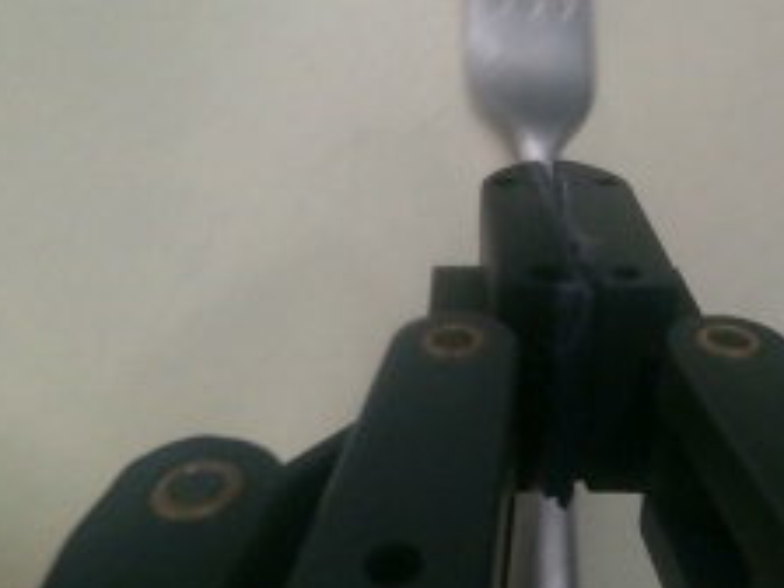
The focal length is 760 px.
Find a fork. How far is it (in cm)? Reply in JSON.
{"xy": [530, 47], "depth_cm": 13.9}
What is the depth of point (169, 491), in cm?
6.3
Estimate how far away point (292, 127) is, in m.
0.128
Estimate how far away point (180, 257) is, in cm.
12.2
